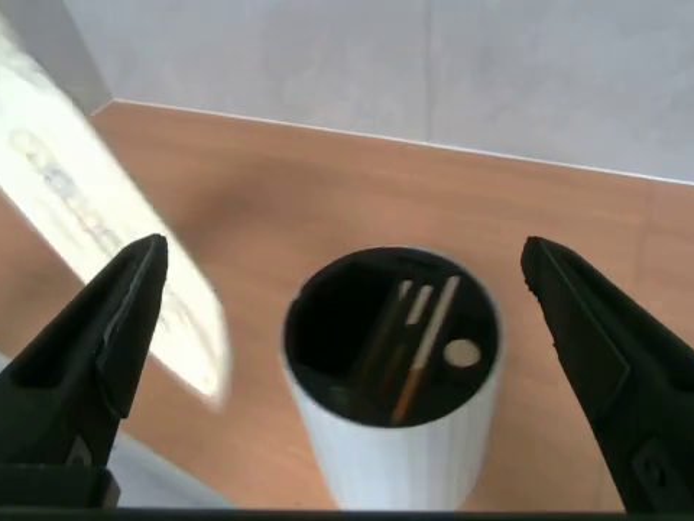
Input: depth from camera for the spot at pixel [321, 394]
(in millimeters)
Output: 299 millimeters.
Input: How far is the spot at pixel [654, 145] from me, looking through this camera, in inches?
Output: 24.5 inches.
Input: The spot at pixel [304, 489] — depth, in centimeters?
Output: 45.2 centimeters.
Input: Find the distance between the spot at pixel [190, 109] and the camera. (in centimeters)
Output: 98.2 centimeters.
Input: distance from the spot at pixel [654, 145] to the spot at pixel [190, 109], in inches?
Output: 32.4 inches.
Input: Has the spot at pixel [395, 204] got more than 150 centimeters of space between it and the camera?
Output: No.
